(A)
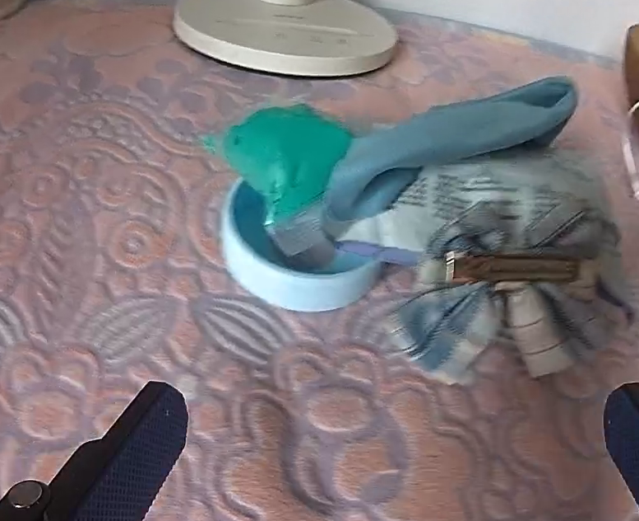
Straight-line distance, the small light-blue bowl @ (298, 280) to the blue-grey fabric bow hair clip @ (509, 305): 7.6 centimetres.
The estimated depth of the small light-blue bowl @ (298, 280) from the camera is 17.7 centimetres.
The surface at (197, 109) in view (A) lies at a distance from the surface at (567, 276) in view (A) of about 19.6 centimetres.
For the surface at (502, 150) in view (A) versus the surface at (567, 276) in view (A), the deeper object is the surface at (502, 150) in view (A).
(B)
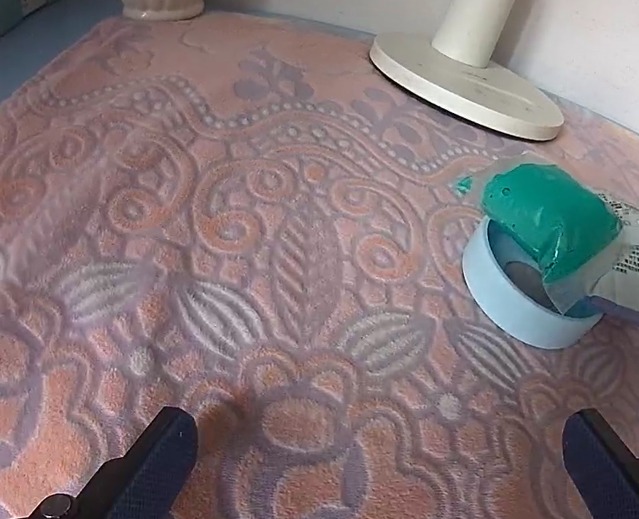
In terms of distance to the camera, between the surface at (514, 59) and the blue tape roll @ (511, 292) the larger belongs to the surface at (514, 59).
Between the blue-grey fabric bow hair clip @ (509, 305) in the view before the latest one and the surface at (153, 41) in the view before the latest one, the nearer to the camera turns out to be the blue-grey fabric bow hair clip @ (509, 305) in the view before the latest one.
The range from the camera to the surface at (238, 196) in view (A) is 19.5 centimetres.
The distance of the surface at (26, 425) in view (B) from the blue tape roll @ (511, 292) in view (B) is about 16.8 centimetres.
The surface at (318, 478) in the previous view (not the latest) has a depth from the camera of 14.8 centimetres.
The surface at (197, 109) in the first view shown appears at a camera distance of 25.3 centimetres.
